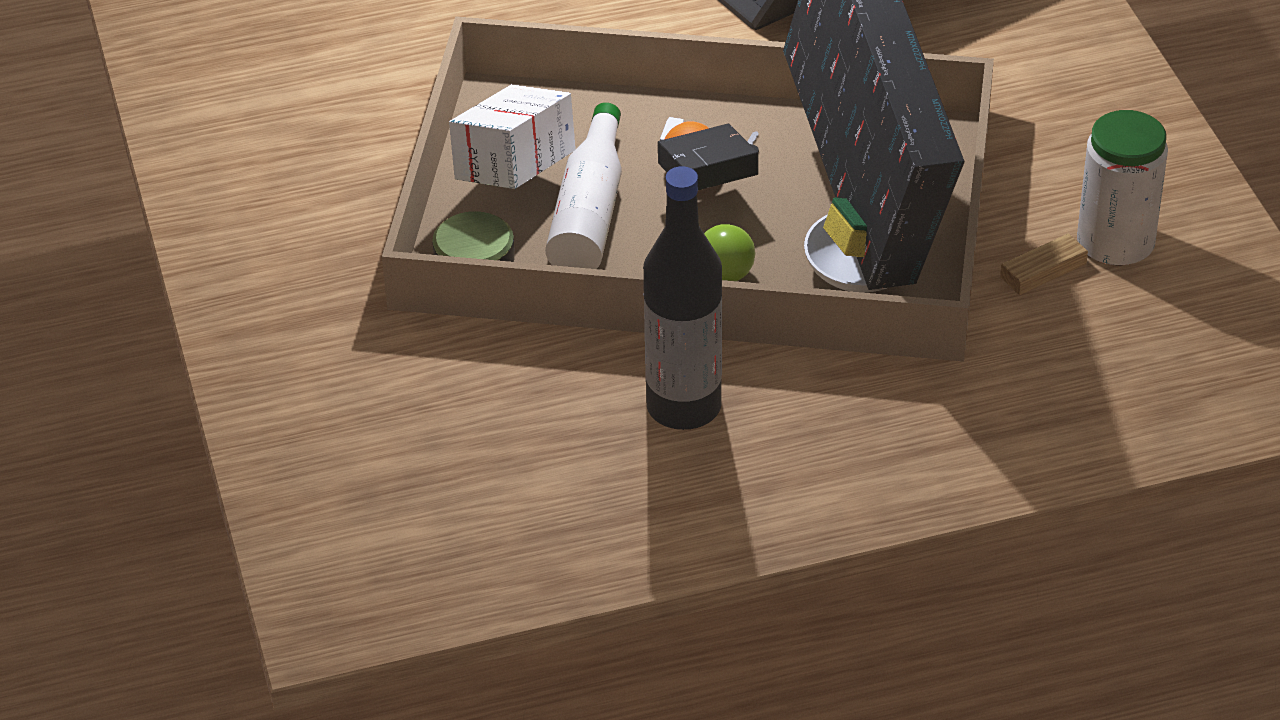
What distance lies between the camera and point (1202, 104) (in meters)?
4.55

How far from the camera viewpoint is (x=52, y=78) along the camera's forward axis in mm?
4638

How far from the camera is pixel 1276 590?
12.669 ft

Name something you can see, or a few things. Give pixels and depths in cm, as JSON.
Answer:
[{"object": "jar", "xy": [1122, 187], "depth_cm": 311.5}, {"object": "block", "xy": [1043, 264], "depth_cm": 317.2}]

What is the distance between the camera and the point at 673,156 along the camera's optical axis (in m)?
3.20

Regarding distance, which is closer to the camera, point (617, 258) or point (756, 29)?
point (617, 258)

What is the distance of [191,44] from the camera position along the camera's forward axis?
349.1 centimetres

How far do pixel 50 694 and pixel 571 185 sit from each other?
41.43 inches

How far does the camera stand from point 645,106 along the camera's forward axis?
3.39 meters

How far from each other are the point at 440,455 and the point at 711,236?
0.38 m

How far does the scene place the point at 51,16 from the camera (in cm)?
474.8

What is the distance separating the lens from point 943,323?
3067mm

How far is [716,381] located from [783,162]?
39.5 centimetres

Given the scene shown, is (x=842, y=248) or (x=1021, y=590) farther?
(x=1021, y=590)

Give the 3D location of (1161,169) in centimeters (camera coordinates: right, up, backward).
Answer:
(53.5, 19.5, -311.9)

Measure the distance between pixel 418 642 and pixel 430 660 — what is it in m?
0.02

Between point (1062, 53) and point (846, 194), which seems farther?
point (1062, 53)

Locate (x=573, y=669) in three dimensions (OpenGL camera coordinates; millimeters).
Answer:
(-83, -385, -3788)
